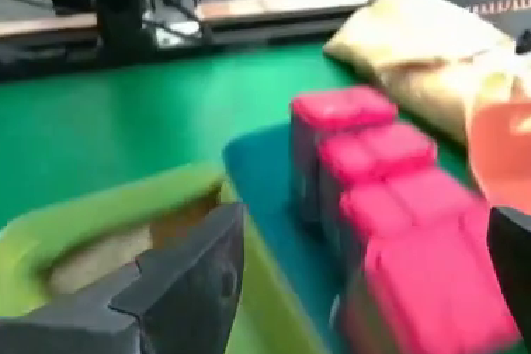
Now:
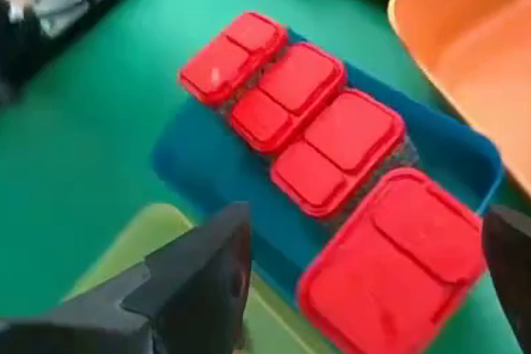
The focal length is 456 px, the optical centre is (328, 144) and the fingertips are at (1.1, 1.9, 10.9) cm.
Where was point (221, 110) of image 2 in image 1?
[316, 136]
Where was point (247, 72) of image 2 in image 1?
[355, 122]
